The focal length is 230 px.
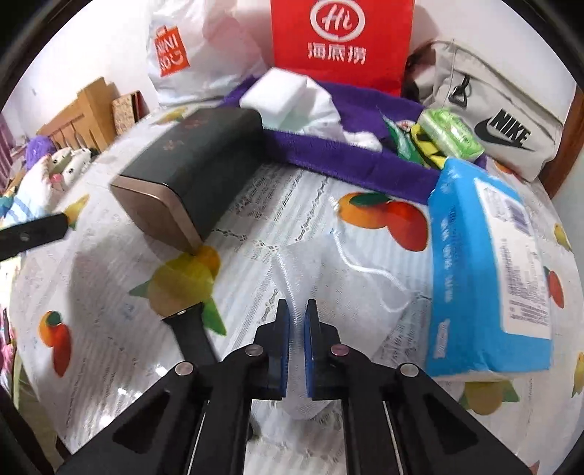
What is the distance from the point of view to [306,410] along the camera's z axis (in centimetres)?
10.2

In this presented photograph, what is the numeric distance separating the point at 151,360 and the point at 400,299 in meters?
0.17

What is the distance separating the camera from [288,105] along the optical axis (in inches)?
8.32

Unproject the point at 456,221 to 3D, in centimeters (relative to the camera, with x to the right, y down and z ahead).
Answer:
(10.3, -1.7, 11.9)

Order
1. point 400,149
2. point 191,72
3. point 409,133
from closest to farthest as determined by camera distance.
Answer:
point 400,149 → point 409,133 → point 191,72

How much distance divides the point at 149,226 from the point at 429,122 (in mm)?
296

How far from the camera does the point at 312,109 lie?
0.779 ft

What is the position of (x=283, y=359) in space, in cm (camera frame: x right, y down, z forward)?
(-0.5, 4.3, 7.9)

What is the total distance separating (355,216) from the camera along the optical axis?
0.580 feet

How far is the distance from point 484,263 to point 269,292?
0.13 metres

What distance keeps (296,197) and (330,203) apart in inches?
1.14

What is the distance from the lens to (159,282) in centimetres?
14.4

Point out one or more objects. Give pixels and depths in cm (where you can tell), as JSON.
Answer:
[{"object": "blue tissue pack", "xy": [485, 270], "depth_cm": 8.5}, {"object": "green wipes pack", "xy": [449, 135], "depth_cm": 18.1}, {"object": "white mesh drawstring pouch", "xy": [329, 278]}, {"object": "purple towel", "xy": [347, 161], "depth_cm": 18.1}]

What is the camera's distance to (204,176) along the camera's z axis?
0.440 feet

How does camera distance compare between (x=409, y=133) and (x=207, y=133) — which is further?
(x=409, y=133)

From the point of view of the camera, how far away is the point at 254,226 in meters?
0.17

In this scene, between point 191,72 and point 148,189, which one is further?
point 191,72

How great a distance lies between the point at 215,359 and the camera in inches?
4.58
